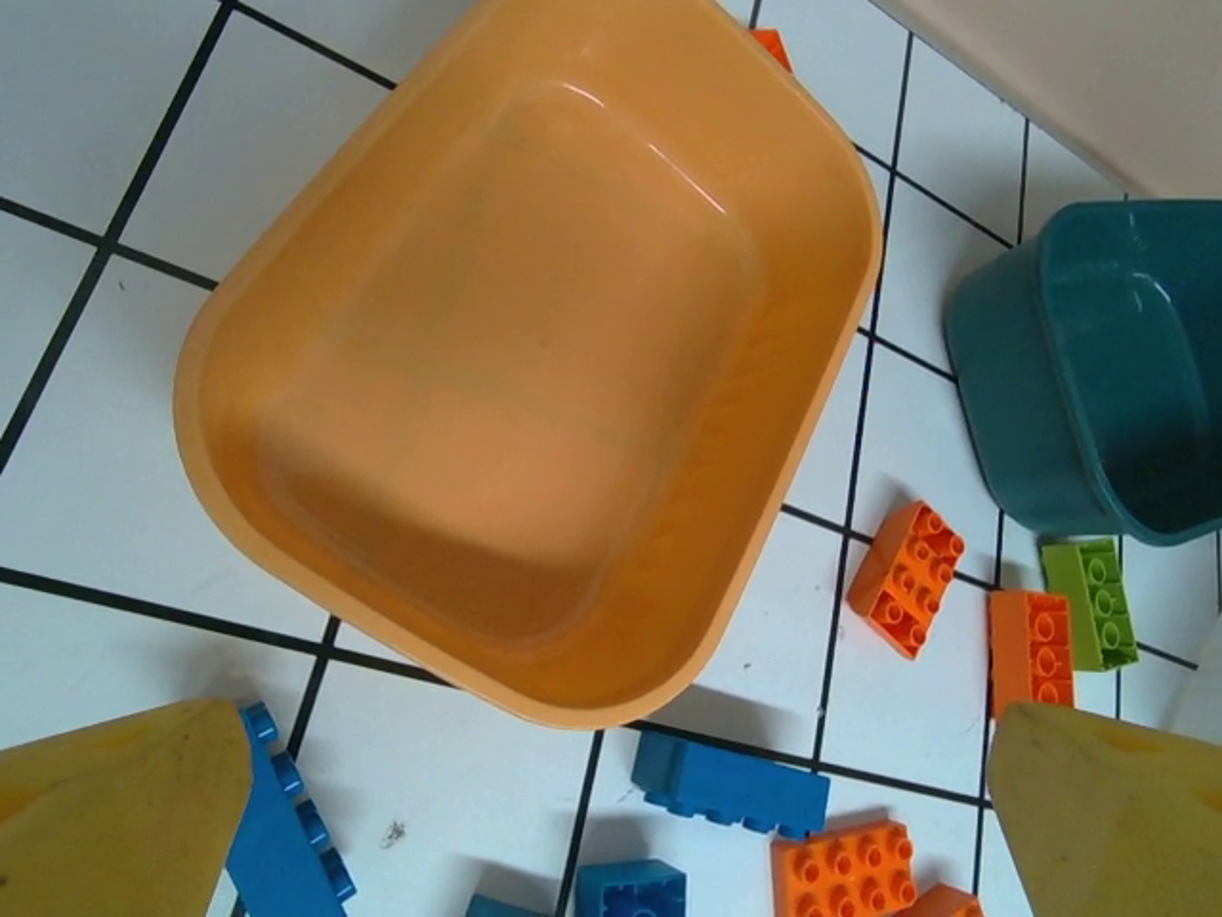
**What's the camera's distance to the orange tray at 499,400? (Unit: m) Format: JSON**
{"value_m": 0.274}

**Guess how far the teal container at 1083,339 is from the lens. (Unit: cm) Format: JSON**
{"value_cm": 44.1}

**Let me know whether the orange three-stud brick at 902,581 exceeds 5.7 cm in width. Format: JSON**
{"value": false}

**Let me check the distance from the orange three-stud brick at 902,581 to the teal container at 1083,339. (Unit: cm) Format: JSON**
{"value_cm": 23.5}

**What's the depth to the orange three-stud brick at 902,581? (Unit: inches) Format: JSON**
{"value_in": 12.4}

